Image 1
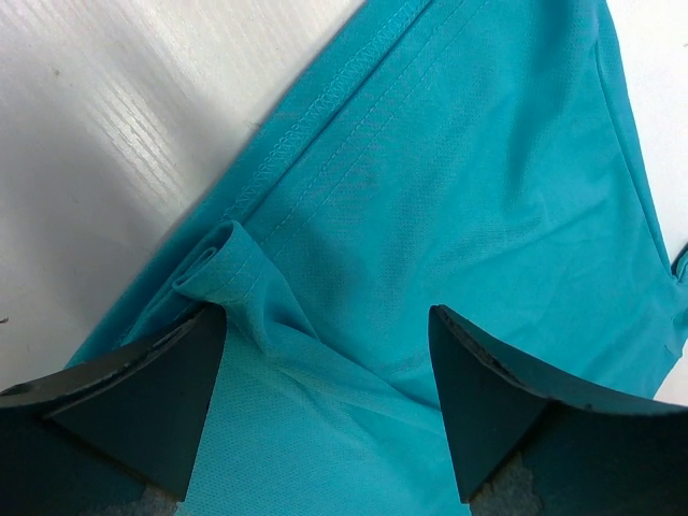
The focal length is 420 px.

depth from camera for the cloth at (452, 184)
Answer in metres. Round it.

0.19

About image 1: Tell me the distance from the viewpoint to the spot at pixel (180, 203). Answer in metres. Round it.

0.13

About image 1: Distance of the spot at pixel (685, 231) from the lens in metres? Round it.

0.37

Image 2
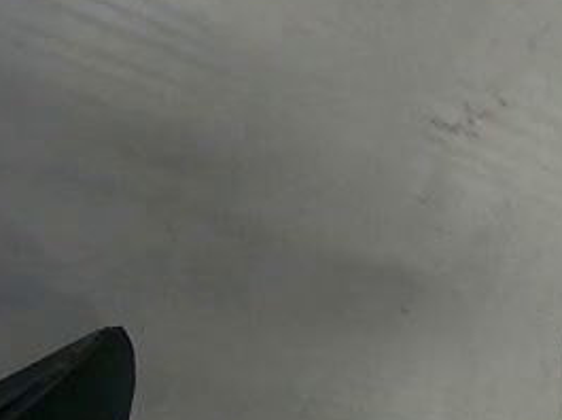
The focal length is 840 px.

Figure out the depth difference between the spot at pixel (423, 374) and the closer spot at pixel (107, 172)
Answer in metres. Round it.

0.04

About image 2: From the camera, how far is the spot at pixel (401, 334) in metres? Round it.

0.20

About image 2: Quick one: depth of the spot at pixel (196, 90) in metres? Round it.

0.17

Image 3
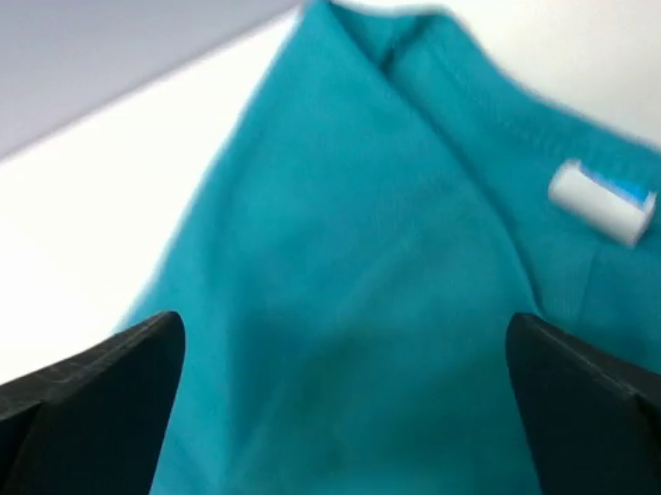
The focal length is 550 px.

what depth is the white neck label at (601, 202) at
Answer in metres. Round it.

0.15

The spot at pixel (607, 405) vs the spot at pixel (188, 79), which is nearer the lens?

spot at pixel (607, 405)

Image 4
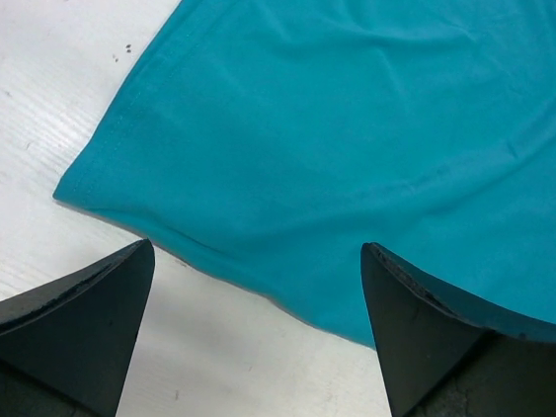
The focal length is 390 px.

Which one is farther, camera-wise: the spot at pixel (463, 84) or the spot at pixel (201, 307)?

spot at pixel (463, 84)

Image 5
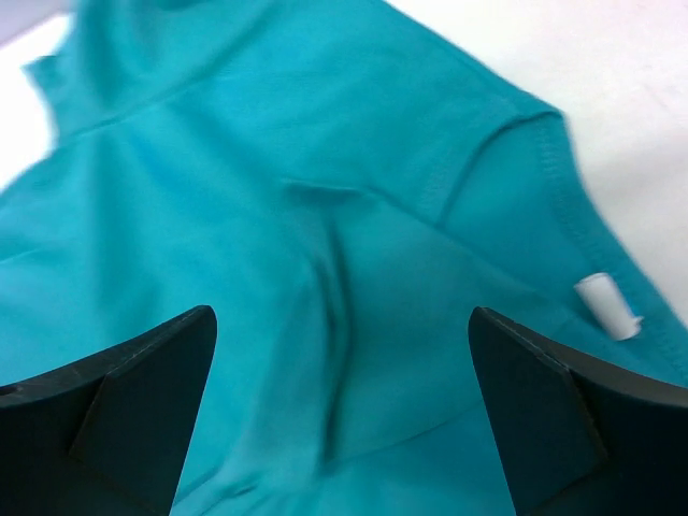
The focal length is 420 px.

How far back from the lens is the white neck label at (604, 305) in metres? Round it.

0.17

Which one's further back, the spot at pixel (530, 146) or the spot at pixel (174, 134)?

spot at pixel (174, 134)

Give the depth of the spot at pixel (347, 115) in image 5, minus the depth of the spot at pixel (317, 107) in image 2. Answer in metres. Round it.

0.03

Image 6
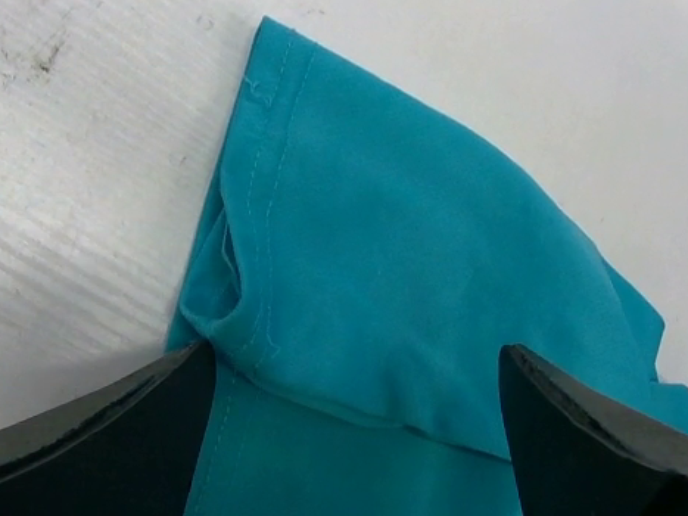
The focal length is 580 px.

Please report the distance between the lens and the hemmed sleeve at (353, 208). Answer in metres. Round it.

0.18

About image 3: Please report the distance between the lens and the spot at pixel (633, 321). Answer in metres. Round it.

0.14

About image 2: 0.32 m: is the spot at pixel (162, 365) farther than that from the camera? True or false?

False.

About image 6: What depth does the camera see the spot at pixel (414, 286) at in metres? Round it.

0.19

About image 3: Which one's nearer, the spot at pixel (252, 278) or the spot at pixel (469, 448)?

spot at pixel (469, 448)

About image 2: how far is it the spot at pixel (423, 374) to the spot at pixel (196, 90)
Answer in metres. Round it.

0.09

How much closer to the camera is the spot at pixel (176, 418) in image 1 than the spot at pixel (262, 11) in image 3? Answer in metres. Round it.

0.10

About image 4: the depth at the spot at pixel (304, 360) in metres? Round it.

0.27

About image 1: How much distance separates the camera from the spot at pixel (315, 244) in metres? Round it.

0.16

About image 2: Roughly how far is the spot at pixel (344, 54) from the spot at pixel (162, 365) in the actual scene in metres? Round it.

0.07

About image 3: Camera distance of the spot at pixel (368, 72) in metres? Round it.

0.19

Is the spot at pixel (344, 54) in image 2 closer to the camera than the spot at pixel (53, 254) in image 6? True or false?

False.

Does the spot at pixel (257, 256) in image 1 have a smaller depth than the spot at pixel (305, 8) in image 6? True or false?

True.

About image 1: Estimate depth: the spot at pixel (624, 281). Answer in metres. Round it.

0.33

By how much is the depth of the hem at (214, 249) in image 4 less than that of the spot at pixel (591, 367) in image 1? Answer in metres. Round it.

0.10

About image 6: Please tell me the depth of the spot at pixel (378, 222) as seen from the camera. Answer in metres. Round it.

0.19

